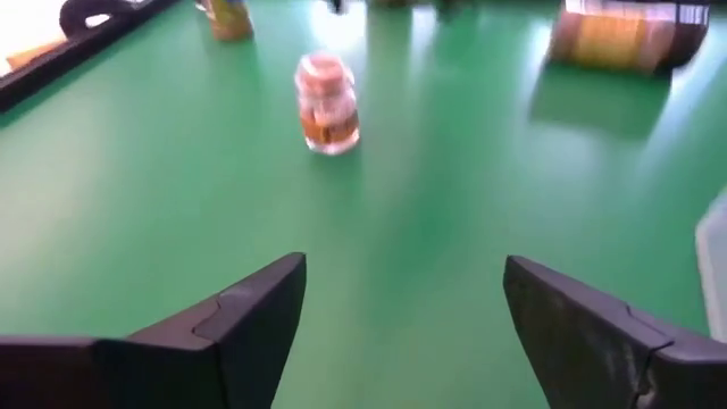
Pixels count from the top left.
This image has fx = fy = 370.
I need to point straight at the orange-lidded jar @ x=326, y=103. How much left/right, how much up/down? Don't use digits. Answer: Left: four centimetres; up: four centimetres
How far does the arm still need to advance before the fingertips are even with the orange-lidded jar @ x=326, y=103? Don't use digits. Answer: Fifteen centimetres
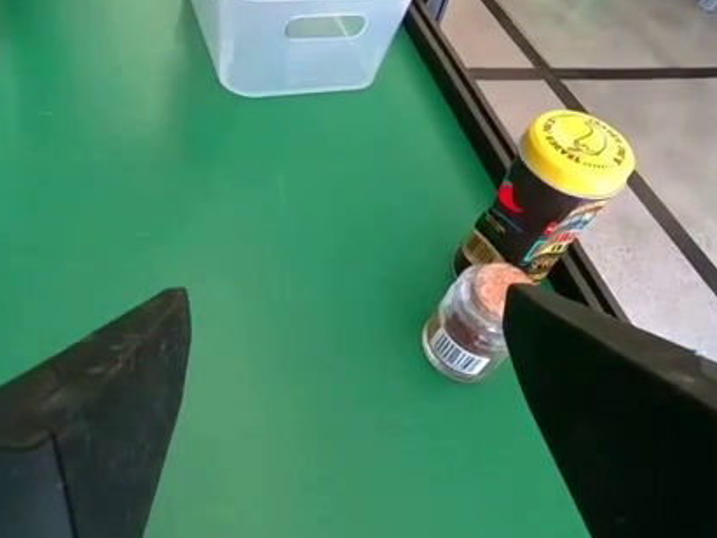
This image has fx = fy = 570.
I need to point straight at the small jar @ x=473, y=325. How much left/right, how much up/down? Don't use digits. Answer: Right: eight centimetres; down: eight centimetres
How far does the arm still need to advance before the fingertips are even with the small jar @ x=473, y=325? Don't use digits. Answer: Thirteen centimetres
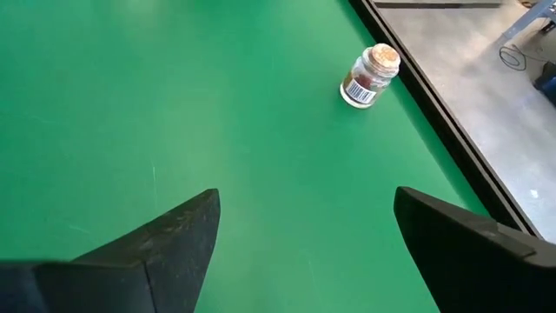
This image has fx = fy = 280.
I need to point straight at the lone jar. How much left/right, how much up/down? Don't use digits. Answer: Right: eight centimetres; up: three centimetres
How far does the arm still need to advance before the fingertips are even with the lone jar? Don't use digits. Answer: Eighteen centimetres
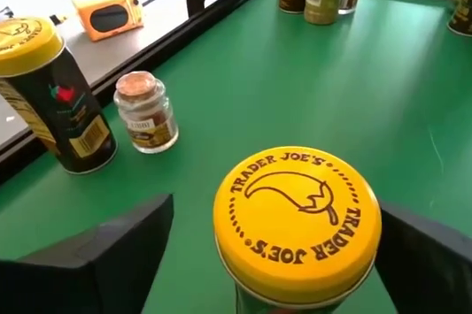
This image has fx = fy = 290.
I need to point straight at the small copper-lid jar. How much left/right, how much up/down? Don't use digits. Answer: Left: eight centimetres; up: one centimetre
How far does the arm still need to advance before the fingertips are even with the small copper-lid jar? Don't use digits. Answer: Twelve centimetres
